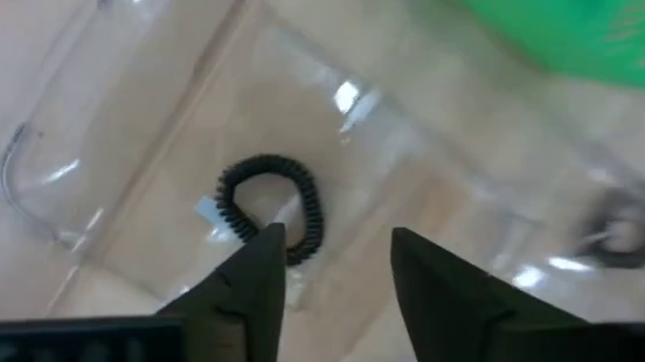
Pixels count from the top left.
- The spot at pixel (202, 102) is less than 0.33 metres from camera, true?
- Yes.
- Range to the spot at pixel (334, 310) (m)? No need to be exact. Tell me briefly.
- About 0.20 metres from the camera.
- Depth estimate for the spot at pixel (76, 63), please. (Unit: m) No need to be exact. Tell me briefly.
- About 0.16 metres from the camera.
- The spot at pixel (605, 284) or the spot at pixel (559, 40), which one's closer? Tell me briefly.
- The spot at pixel (559, 40) is nearer.
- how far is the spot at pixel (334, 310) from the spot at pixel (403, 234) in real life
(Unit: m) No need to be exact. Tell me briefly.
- Around 0.12 metres, point to point.
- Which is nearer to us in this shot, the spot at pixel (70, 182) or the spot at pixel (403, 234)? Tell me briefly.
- the spot at pixel (403, 234)
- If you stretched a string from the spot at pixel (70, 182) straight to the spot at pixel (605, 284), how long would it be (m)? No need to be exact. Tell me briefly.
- Looks like 0.29 metres.
